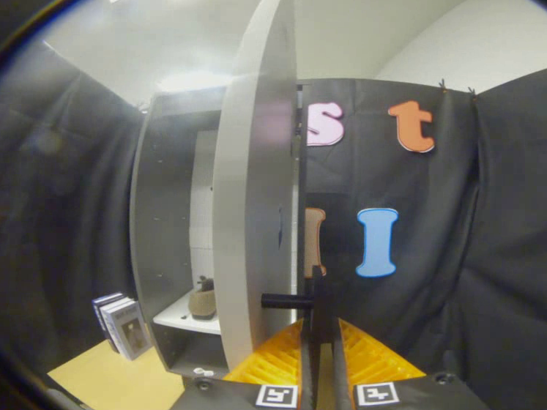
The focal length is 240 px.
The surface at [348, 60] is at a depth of 189.4 cm.
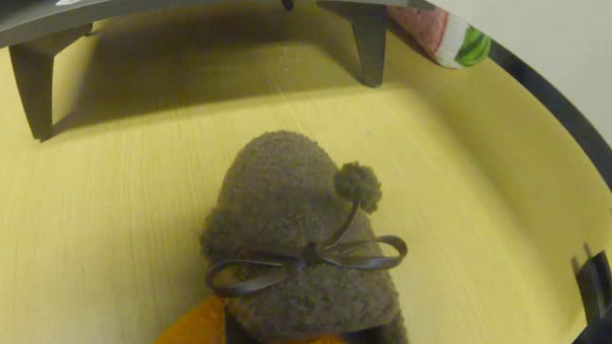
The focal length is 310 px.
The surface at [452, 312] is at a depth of 18.3 cm.
